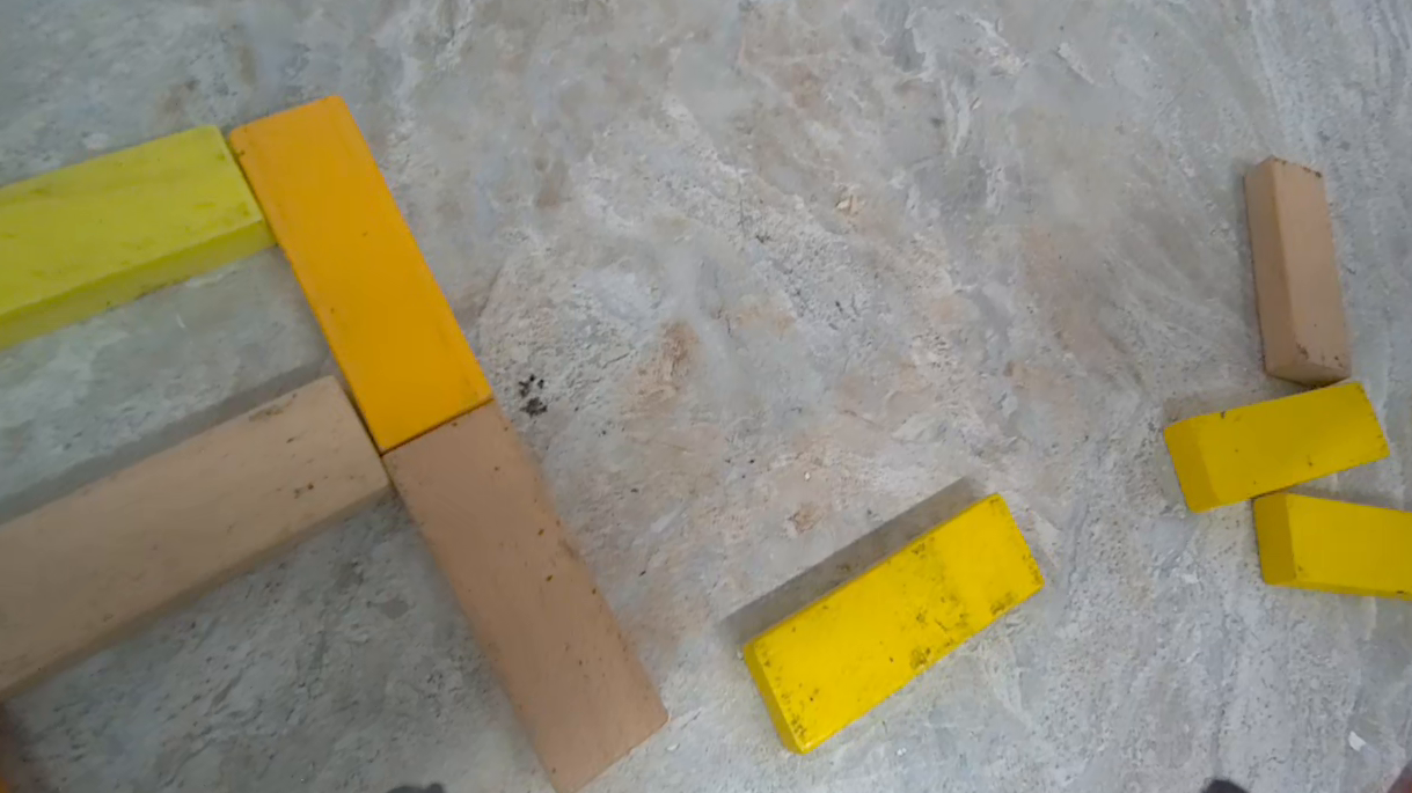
how big is the yellow block near (843, 655) lengthwise
Reply in plain English.
End to end, the yellow block near (843, 655) spans about 8.9cm.
Along the viewing direction, how far away is the yellow block near (843, 655)? Reply in plain English.
The yellow block near (843, 655) appears at a camera distance of 20.9cm.
